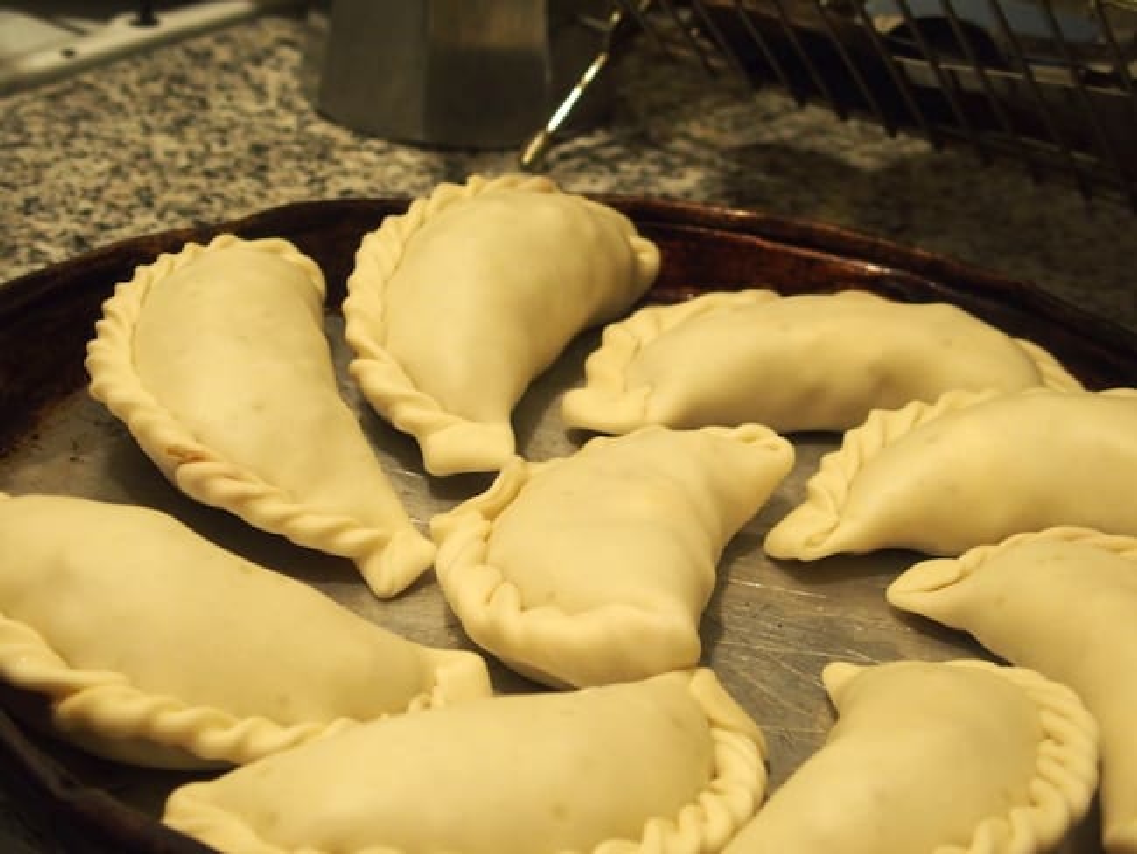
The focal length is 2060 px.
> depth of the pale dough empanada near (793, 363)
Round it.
20 inches
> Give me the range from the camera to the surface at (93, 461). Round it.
19 inches
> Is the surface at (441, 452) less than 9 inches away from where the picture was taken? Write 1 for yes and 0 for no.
0
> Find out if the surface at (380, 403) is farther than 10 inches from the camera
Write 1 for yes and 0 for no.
1
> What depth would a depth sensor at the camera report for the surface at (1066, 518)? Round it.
19 inches
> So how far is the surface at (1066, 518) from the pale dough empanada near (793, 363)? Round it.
3 inches
